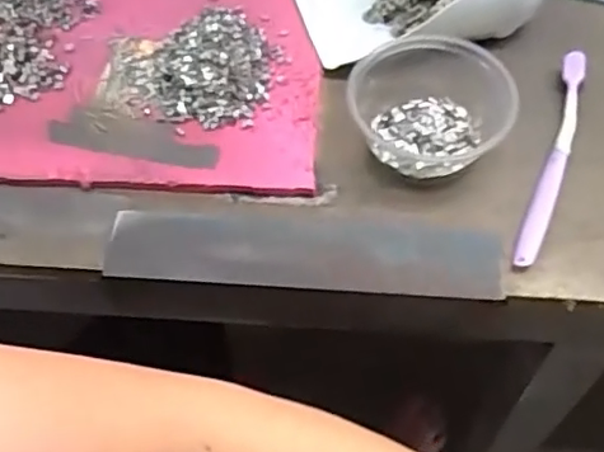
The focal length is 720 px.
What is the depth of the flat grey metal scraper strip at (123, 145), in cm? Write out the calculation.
Edges: (49, 124), (219, 154)
Actual span across the line of sight ~ 12.0 cm
Span in the image = sqrt((219 - 49)**2 + (154 - 124)**2) = 173 px
Distance = focal length * actual span / span in the image = 720 * 12.0 / 173 = 49.9 cm
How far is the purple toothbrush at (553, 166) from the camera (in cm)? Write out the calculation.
Edges: (581, 51), (524, 270)
Actual span across the line of sight ~ 15.4 cm
Span in the image = sqrt((581 - 524)**2 + (270 - 51)**2) = 226 px
Distance = focal length * actual span / span in the image = 720 * 15.4 / 226 = 49.1 cm
